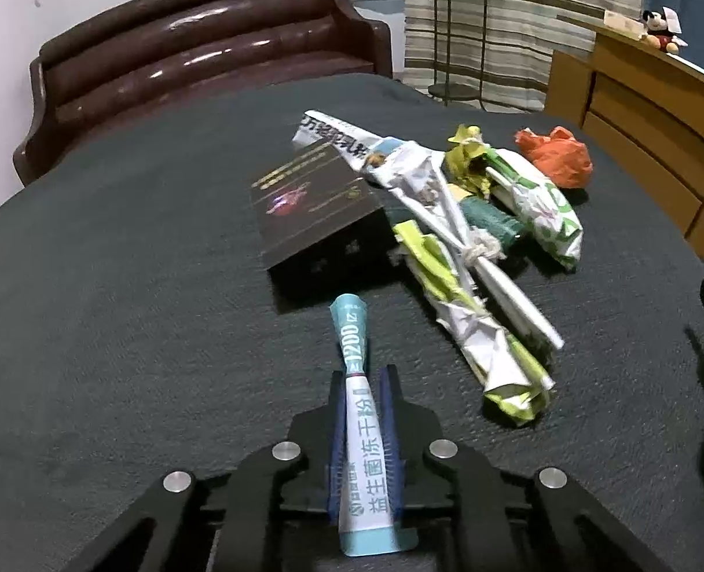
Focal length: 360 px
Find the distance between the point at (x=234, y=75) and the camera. Approx. 1.444 m.
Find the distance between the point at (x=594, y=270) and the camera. Approx. 0.149 m.
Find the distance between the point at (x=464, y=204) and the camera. Approx. 0.158 m.
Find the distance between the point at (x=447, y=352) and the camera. Approx. 0.131 m.
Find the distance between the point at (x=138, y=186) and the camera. Approx. 0.248 m.
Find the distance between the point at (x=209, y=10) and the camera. Approx. 1.320 m.
